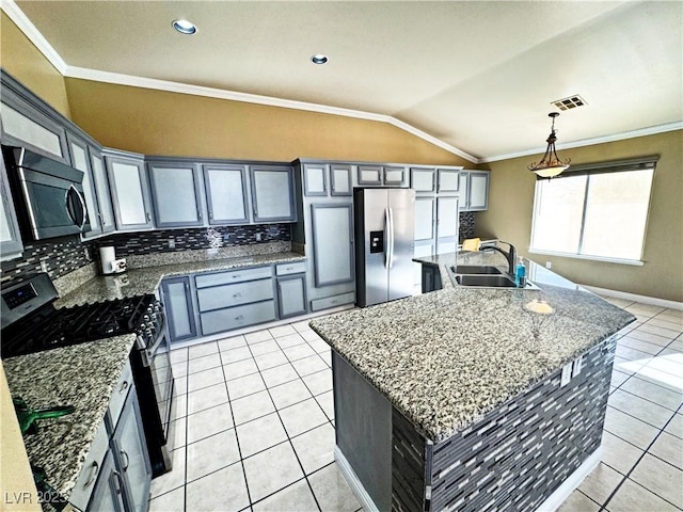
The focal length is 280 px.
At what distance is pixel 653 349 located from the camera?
8.95ft

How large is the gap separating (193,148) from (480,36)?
10.2 feet

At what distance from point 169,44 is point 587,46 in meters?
3.60

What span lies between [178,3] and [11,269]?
6.72 ft

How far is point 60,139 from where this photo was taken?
1720 millimetres

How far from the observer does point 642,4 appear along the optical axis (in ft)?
6.51

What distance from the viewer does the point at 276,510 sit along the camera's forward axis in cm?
141

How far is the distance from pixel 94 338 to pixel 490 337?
186 centimetres

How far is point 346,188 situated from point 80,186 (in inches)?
103

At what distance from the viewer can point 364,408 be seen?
1248 mm

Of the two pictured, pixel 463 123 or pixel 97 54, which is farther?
pixel 463 123

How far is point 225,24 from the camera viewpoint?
2.18m

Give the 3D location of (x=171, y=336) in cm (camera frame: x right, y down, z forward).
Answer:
(-180, 85, 294)

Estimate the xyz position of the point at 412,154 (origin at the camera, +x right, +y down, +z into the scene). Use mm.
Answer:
(1228, -1764, 4828)

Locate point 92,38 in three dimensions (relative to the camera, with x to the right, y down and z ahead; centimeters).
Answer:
(-203, -177, 227)

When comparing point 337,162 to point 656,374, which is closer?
point 656,374

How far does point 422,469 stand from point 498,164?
5.75m

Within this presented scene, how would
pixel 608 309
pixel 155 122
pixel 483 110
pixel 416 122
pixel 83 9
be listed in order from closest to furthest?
pixel 608 309 → pixel 83 9 → pixel 155 122 → pixel 483 110 → pixel 416 122

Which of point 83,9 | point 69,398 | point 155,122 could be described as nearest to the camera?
point 69,398

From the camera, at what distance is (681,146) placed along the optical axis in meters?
3.40

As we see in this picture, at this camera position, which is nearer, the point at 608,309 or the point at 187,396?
the point at 608,309

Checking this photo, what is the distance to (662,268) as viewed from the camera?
3.69 m

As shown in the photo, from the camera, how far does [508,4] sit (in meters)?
2.02
